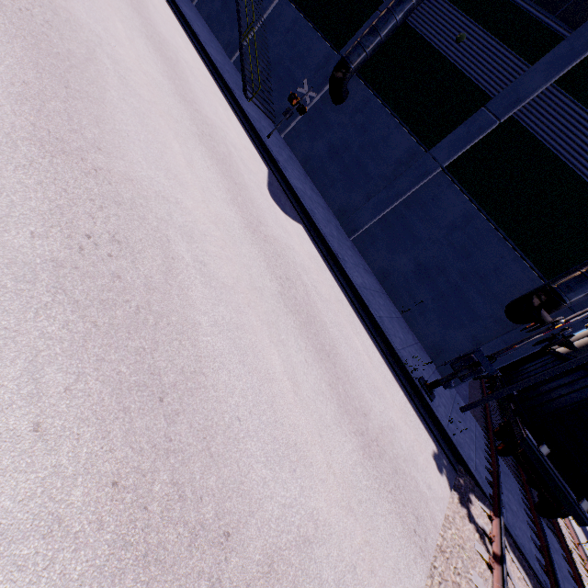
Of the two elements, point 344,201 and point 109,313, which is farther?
point 344,201

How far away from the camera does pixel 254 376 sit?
3.93 m

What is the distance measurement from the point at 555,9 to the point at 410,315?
42.5 ft

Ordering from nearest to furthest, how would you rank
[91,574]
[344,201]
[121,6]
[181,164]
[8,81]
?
[91,574] → [8,81] → [181,164] → [121,6] → [344,201]

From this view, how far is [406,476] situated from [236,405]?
4092mm

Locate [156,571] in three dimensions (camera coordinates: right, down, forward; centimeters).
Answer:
(-95, 192, 203)

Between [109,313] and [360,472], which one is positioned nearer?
[109,313]

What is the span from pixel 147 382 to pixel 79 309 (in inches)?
35.7

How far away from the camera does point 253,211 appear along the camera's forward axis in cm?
747

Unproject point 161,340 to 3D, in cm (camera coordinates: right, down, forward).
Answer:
(-142, 50, 315)

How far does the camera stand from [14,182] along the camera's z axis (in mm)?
2918

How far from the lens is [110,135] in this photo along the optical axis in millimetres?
4648

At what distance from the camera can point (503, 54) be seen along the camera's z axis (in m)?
12.0

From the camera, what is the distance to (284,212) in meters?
9.57

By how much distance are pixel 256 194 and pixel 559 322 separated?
842 centimetres

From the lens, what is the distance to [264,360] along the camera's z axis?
4.29m

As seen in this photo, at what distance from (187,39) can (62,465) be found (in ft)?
61.6

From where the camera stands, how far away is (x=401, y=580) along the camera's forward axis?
382 cm

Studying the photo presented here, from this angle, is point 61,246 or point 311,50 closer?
point 61,246

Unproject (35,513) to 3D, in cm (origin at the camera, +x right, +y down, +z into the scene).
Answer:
(-155, 132, 177)

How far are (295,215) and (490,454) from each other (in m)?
10.9

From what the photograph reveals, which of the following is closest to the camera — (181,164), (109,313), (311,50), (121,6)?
(109,313)

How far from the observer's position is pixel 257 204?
8.06 metres
